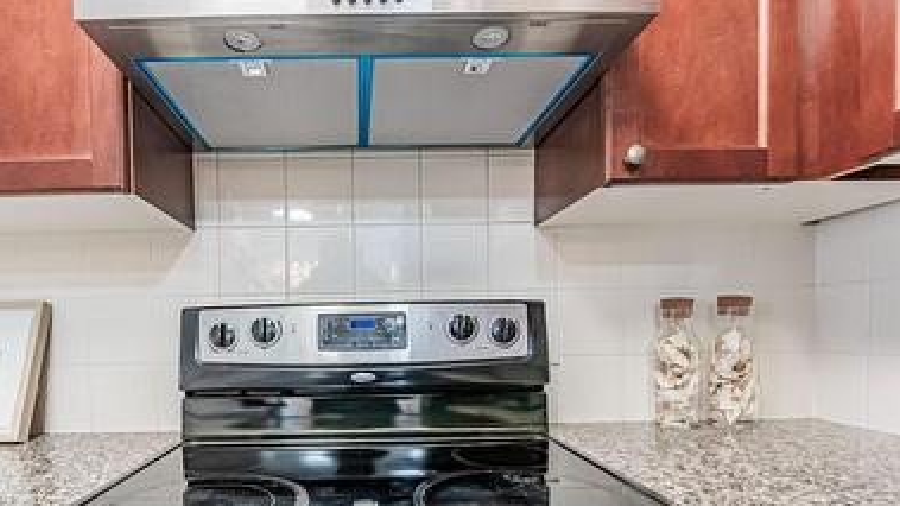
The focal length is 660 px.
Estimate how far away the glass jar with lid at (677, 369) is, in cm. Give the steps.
Opposite edges: (677, 296), (677, 425)
Real size ≈ 24.7 cm
Apparent size = 425 - 296 = 129 px
Distance from the camera = focal length × real size / apparent size = 660 × 24.7 / 129 = 126.4 cm
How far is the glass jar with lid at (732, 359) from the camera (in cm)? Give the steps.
Opposite edges: (733, 294), (732, 424)
Real size ≈ 25.0 cm
Apparent size = √((733 - 732)² + (424 - 294)²) = 130 px
Distance from the camera = focal length × real size / apparent size = 660 × 25.0 / 130 = 126.9 cm
